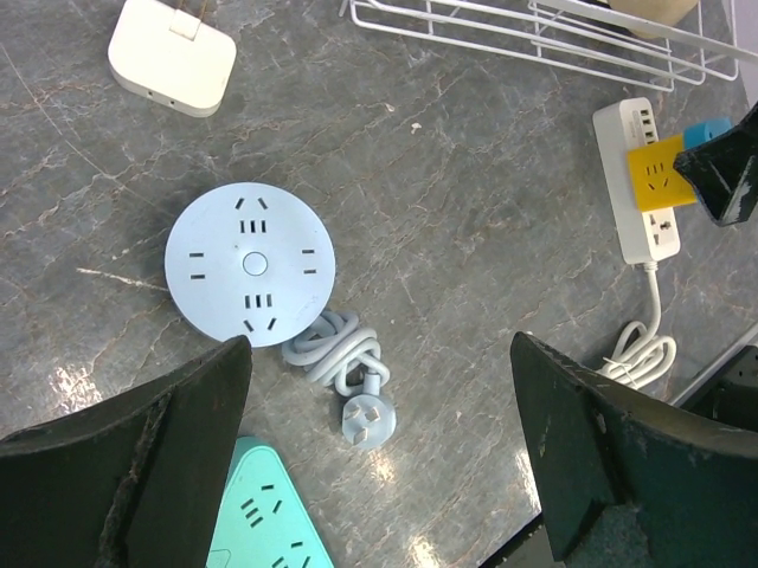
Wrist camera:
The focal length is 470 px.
If someone at the camera is told to take the leftmost of the two, which do they pick, the white power strip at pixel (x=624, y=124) or the plug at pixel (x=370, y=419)? the plug
If this photo were printed on thin paper and viewed from the front, which side would the white power strip be on, right or left? right
Taking the top-left corner as the origin, which would have the maximum y pixel coordinate, the white power strip or the plug? the plug
